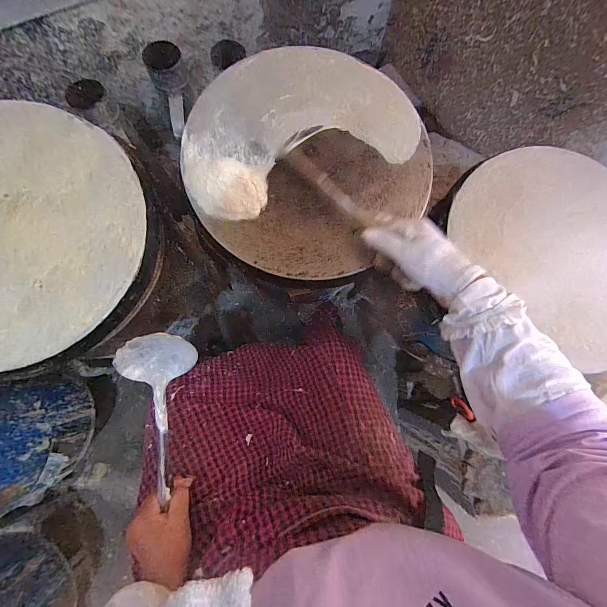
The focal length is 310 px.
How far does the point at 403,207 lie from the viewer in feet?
1.555

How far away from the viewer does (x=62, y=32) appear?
0.710m

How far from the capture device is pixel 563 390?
301mm

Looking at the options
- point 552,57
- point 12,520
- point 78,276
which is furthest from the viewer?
point 12,520

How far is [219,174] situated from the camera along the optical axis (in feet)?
1.447

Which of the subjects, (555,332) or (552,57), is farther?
(552,57)

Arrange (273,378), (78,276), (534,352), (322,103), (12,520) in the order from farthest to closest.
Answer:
(12,520), (273,378), (322,103), (78,276), (534,352)

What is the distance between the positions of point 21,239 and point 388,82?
0.593 m

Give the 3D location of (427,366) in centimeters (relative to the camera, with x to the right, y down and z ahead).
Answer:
(29.6, 15.1, 74.1)

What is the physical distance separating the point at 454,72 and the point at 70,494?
1.700m

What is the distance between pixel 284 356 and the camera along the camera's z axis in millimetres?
628

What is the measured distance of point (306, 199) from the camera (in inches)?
17.90

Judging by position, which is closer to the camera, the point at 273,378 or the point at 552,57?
the point at 273,378

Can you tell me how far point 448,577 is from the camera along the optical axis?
0.226 metres

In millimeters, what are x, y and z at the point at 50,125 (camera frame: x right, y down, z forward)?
(-362, -255, 443)

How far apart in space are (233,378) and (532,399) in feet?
1.582

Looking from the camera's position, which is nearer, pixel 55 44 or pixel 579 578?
pixel 579 578

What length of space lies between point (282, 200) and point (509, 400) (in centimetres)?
37.5

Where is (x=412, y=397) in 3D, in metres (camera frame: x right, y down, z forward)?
(0.355, 0.304, 1.006)

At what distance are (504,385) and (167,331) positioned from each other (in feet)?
1.986

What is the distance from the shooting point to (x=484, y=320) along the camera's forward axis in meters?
0.337

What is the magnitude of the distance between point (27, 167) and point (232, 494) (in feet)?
1.808

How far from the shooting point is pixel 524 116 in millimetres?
813
